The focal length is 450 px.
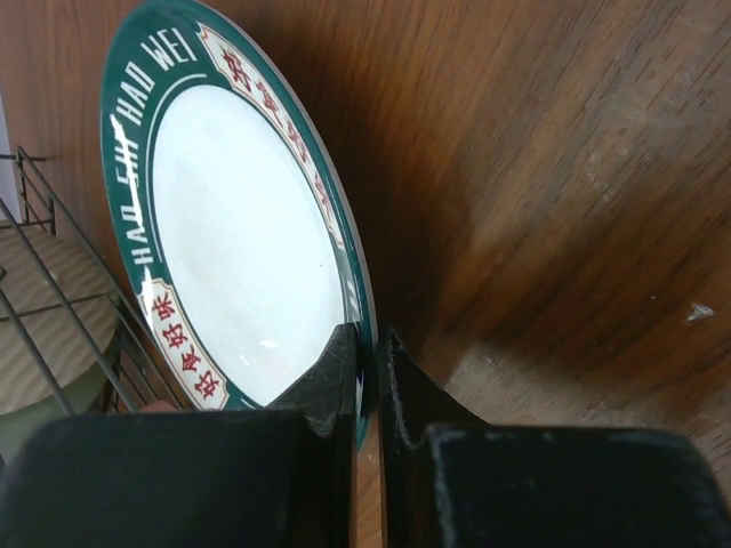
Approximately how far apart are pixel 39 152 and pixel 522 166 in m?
0.41

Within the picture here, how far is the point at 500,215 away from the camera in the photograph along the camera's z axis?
12.4 centimetres

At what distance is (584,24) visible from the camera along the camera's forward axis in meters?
0.10

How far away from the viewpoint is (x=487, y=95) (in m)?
0.12

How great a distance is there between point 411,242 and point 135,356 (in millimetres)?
304

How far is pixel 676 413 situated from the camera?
10.9 centimetres

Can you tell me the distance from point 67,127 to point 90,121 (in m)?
0.04

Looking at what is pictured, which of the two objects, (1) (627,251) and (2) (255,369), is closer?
(1) (627,251)

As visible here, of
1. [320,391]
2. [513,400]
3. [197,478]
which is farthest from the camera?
[513,400]

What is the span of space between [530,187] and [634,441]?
9.2cm

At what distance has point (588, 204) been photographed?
0.11 m

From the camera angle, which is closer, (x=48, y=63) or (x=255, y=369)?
(x=255, y=369)

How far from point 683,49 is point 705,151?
2.1 cm

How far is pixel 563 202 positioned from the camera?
11.2 centimetres

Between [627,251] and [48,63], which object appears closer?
[627,251]

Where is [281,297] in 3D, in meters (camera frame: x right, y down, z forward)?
(-0.041, 0.007, 0.199)

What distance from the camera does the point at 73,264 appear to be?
327 millimetres

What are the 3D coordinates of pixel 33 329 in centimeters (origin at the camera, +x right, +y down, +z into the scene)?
(-21.0, 3.0, 27.3)

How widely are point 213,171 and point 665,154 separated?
166 mm

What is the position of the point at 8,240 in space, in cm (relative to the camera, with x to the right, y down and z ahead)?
(-25.3, -2.8, 30.7)

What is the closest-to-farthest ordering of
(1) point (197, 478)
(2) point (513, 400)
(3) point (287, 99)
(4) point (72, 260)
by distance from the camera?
1. (1) point (197, 478)
2. (3) point (287, 99)
3. (2) point (513, 400)
4. (4) point (72, 260)

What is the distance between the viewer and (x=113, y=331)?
1.034 feet

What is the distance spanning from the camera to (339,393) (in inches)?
3.57
